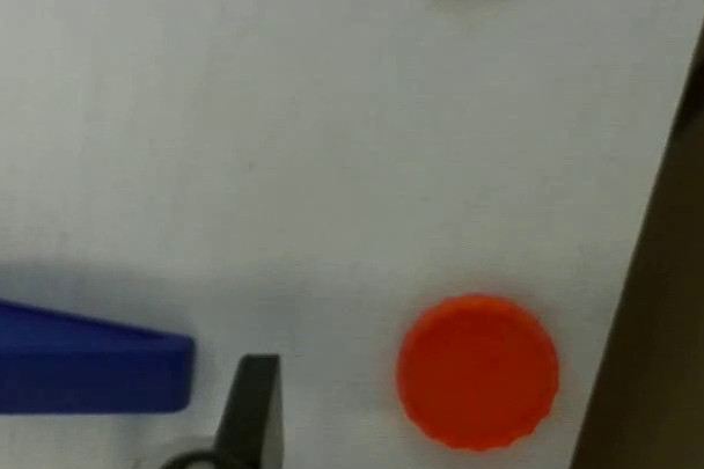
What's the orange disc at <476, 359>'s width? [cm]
3.1 cm
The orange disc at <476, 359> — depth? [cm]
16.6 cm
